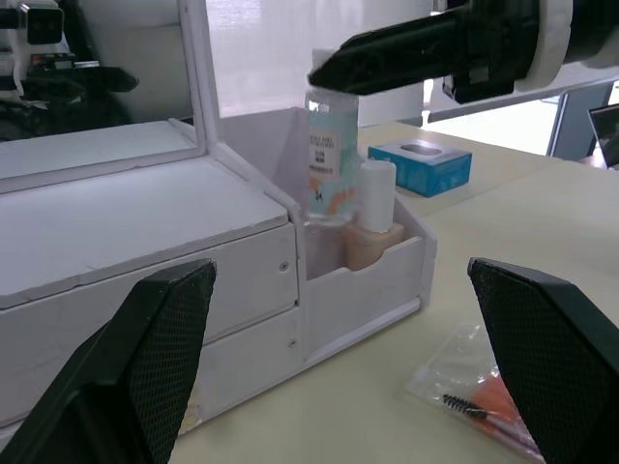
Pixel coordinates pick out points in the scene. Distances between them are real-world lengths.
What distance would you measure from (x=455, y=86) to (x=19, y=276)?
0.230 m

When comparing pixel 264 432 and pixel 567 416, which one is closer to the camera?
pixel 567 416

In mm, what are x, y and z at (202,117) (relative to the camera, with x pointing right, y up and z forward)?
(-75, 81, 271)

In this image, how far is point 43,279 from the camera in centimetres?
15.8

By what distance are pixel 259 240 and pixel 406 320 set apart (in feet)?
0.509

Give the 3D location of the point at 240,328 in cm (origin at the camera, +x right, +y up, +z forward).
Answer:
(-3.6, -5.3, 20.4)

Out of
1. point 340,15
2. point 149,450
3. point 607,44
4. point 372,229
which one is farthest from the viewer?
point 340,15

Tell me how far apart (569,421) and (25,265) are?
0.666 ft

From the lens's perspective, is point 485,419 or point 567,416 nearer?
point 567,416

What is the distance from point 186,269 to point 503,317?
74 millimetres

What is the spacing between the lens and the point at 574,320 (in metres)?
0.065

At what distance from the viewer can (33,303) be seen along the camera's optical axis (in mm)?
153

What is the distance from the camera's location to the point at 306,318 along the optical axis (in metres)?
0.229

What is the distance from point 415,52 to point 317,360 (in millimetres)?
191

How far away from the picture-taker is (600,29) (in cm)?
17.6

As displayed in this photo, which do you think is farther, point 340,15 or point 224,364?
point 340,15

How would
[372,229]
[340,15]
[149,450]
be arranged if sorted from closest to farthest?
[149,450], [372,229], [340,15]

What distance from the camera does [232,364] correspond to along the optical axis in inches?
8.16

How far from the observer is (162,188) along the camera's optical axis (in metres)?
0.245

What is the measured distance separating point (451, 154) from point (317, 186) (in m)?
0.341

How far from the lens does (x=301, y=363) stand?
0.790ft

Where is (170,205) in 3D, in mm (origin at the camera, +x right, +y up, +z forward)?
(-79, 15, 220)

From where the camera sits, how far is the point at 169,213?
0.211m
